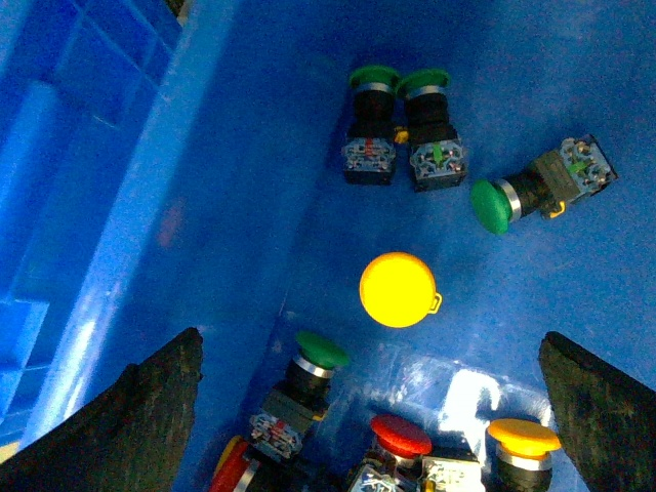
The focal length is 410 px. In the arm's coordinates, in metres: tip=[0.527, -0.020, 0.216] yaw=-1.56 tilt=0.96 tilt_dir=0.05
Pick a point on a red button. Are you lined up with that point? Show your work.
Red button: at (400, 436)
Spot straight below the gripper: (349, 401)
Gap right in the image ≈ 0.029 m
Gap up in the image ≈ -0.020 m
Image right, in the arm's axes = (cos(yaw), sin(yaw)) = (cos(-1.56), sin(-1.56)) = (0.011, -1.000)
Image up, in the arm's axes = (-sin(yaw), cos(yaw)) = (1.000, 0.011)
Move = gap right × image right + gap up × image up = 0.029 × (0.011, -1.000) + (-0.020) × (1.000, 0.011) = (-0.020, -0.029) m
Target = tip + move = (0.527, -0.020) + (-0.020, -0.029) = (0.507, -0.049) m
Distance to move = √((-0.020)² + (-0.029)²) = 0.035 m
Lined up (within 0.02 m)? 0.035 ≥ 0.02, so no
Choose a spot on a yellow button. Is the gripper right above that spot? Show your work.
Yellow button: at (523, 440)
Spot straight below the gripper: (349, 401)
Gap right in the image ≈ 0.096 m
Gap up in the image ≈ -0.022 m
Image right, in the arm's axes = (cos(yaw), sin(yaw)) = (cos(-1.56), sin(-1.56)) = (0.011, -1.000)
Image up, in the arm's axes = (-sin(yaw), cos(yaw)) = (1.000, 0.011)
Move = gap right × image right + gap up × image up = 0.096 × (0.011, -1.000) + (-0.022) × (1.000, 0.011) = (-0.021, -0.096) m
Target = tip + move = (0.527, -0.020) + (-0.021, -0.096) = (0.506, -0.116) m
Distance to move = √((-0.021)² + (-0.096)²) = 0.098 m
Lined up (within 0.02 m)? 0.098 ≥ 0.02, so no
